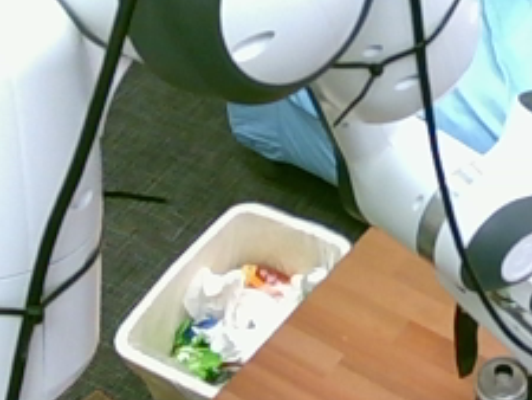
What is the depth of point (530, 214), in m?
0.691
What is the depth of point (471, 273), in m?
0.696
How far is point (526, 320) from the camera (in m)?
0.843
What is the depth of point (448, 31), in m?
0.497
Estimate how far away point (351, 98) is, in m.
0.526
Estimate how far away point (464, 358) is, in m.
0.959
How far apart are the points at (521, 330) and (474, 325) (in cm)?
8.5
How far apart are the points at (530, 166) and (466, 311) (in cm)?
25.8
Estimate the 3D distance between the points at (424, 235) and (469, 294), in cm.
20.4
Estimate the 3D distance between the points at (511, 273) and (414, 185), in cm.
9.9
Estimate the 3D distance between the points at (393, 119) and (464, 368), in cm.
47.4
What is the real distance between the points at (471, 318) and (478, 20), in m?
0.448
